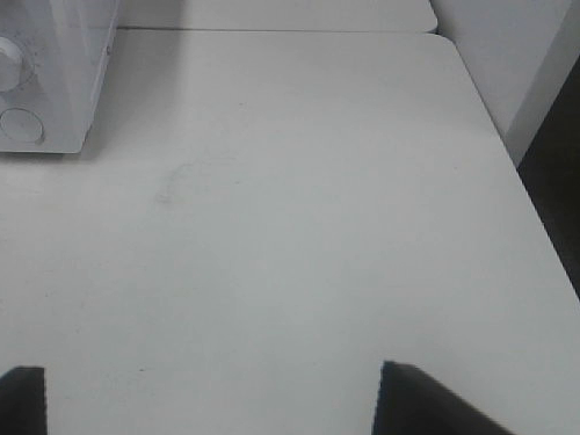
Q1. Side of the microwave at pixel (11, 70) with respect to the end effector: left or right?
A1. left

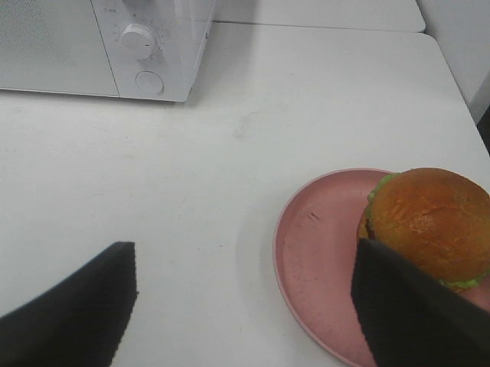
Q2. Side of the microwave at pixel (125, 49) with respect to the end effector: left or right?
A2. left

